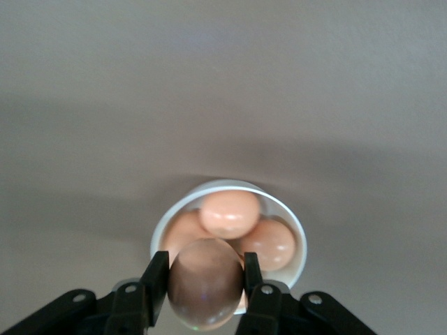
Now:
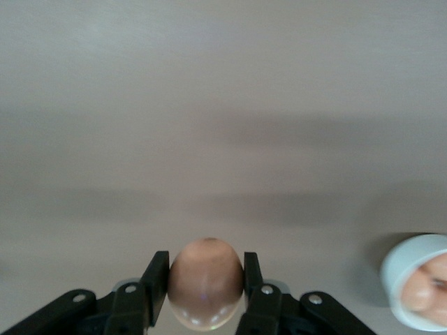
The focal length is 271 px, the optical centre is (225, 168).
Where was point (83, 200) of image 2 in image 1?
out of view
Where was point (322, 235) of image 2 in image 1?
[78, 168]
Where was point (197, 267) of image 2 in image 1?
moved
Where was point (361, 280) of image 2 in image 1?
[146, 244]
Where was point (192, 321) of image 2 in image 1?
moved
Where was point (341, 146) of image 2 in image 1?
[81, 26]
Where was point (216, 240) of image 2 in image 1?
moved
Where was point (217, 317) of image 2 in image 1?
moved
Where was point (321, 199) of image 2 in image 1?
[67, 110]
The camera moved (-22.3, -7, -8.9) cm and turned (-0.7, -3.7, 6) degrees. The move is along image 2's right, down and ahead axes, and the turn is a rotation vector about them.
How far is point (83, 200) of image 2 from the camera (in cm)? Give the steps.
In image 1: out of view, so can't triangulate
Depth by eye ≈ 30.5 cm
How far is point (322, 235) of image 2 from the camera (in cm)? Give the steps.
In image 1: (78, 168)
Lens distortion: small
Without the rotation = (78, 168) rotated by (0.7, 3.7, -6) degrees = (101, 179)
Parallax in x = 101 - 322 = -221 px
Pixels from centre = 101 - 225 = -124 px
Depth = (focal length · move right - pixels from centre · move ahead) / parallax = (271 · (-22.3) - (-124) · (-8.9)) / (-221) = (-6043.3 - 1103.6) / (-221) = -7146.9 / (-221) = 32.3 cm
